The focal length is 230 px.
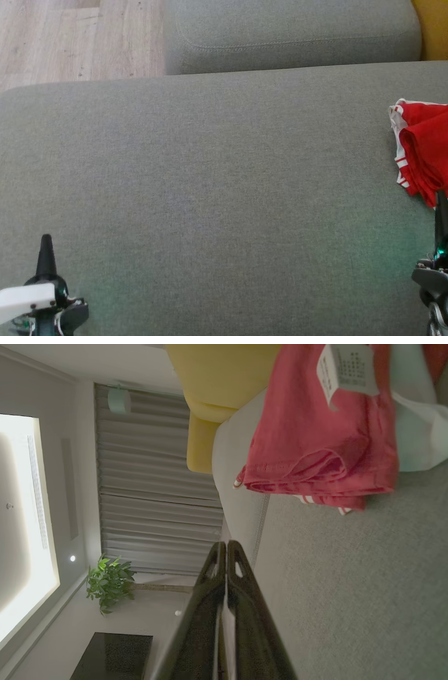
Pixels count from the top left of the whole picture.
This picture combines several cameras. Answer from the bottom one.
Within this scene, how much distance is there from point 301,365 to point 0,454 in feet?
10.615

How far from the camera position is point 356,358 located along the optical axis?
12.3cm

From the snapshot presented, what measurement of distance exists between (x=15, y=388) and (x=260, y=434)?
10.248 ft

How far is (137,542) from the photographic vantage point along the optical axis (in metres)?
3.977

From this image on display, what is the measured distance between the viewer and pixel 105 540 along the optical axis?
3.919 m

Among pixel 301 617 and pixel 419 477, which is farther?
pixel 301 617

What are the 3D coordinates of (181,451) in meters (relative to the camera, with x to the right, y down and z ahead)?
(-0.656, -0.931, 3.625)

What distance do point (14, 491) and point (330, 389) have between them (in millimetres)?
3462

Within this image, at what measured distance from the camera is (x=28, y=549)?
111.83 inches

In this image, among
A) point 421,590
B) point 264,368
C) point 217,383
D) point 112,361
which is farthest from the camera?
point 112,361

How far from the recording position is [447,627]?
0.338ft

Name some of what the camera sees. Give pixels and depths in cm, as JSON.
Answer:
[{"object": "garment", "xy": [321, 437], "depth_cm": 16.6}]

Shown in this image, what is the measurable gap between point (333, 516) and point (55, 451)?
3.709 m

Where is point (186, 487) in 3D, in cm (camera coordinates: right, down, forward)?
(-60.9, -40.0, 377.9)

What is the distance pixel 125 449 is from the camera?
11.693 ft

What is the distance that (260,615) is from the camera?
2.50 inches

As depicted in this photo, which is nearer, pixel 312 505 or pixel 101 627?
pixel 312 505

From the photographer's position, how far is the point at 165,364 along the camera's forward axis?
1.900 m
